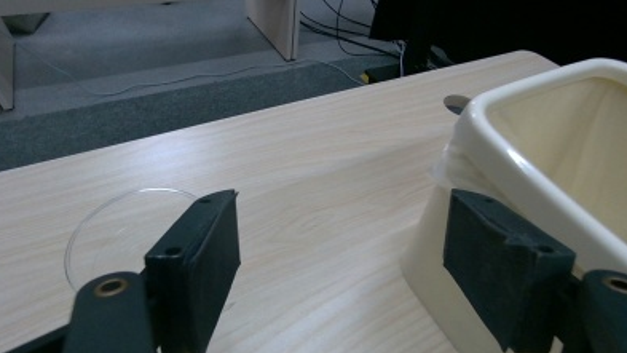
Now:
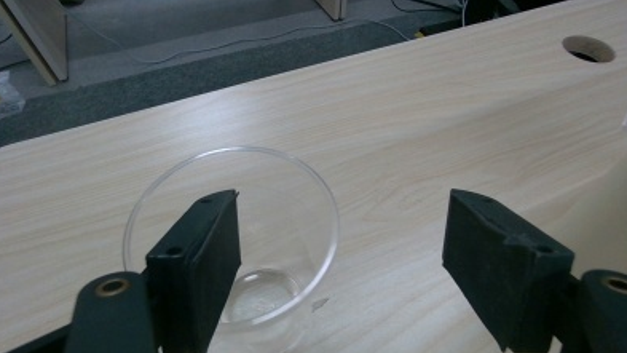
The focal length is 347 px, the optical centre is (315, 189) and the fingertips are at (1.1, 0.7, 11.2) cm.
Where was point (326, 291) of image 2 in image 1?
[233, 297]
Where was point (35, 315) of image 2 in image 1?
out of view
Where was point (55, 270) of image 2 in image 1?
[1, 289]
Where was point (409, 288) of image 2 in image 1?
[299, 293]
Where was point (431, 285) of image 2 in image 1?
[317, 290]
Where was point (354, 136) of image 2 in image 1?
[270, 174]
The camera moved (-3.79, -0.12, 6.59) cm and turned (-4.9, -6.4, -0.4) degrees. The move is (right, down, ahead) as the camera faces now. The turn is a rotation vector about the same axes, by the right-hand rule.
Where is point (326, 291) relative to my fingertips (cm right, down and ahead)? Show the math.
In image 1: (233, 297)
Lens distortion: small
With the camera's turn undone = (233, 297) rotated by (4.9, 6.4, 0.4) degrees = (274, 263)
Disparity in x = 274 - 326 = -52 px
Pixels from centre = 274 - 315 = -41 px
Depth = (focal length * move right - pixels from centre * move ahead) / disparity = (347 * (-3.79) - (-41) * 6.59) / (-52) = (-1315.13 - (-270.19)) / (-52) = -1044.94 / (-52) = 20.1 cm
Right of the camera = (x - centre x) * depth / focal length = (326 - 315) * 20.1 / 347 = 0.6 cm
Down from the camera = (y - centre y) * depth / focal length = (291 - 189) * 20.1 / 347 = 5.9 cm
Offset = (right, down, depth) - fingertips = (0.6, 5.9, 20.1) - (1.1, 0.7, 11.2) = (-0.5, 5.2, 8.9) cm
Is that point where the fingertips would close? no
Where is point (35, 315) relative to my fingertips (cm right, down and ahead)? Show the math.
In image 1: out of view, so can't triangulate
Estimated depth ≈ 18.6 cm
Right of the camera ≈ -15.2 cm
Down from the camera ≈ 6.8 cm
Offset = (right, down, depth) - fingertips = (-15.2, 6.8, 18.6) - (1.1, 0.7, 11.2) = (-16.3, 6.1, 7.4) cm
Is that point where the fingertips would close? no
